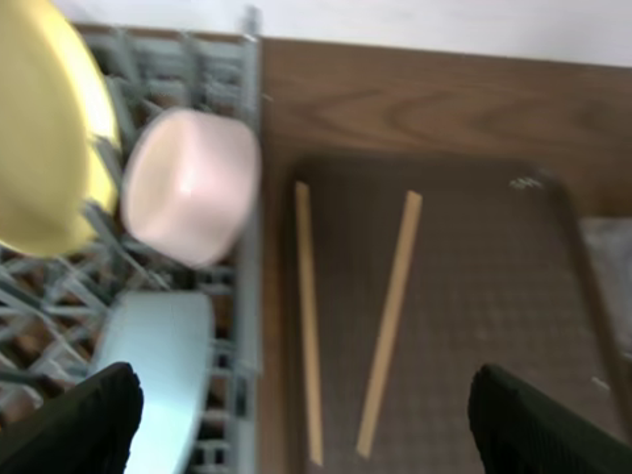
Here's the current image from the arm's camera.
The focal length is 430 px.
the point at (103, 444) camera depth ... 8cm
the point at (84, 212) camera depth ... 28cm
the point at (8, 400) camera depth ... 29cm
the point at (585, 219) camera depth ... 45cm
